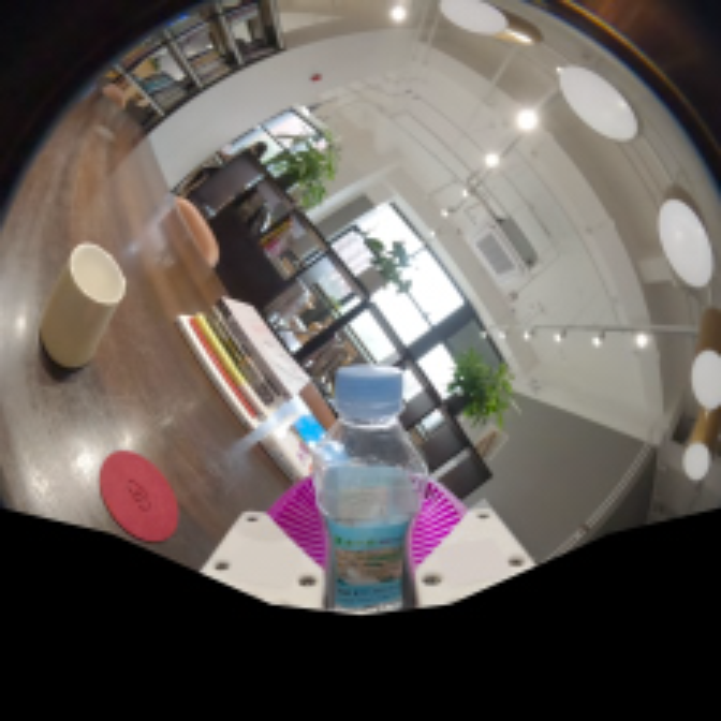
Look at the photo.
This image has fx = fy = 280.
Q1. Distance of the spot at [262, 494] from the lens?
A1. Roughly 0.35 meters

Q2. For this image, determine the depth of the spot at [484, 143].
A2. Roughly 2.85 meters

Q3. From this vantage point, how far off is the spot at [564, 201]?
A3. Roughly 2.38 meters

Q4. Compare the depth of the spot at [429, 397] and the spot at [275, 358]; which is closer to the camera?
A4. The spot at [275, 358]

